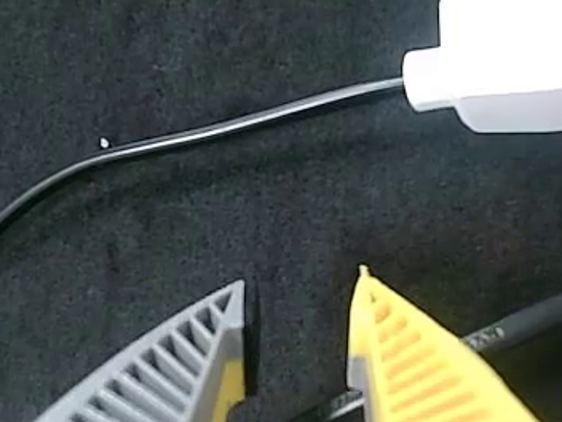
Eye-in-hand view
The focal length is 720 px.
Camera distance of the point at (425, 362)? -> Roughly 10.6 centimeters.
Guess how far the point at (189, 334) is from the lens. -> 11.5 centimeters from the camera.
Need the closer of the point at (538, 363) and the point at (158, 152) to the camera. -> The point at (538, 363) is closest.
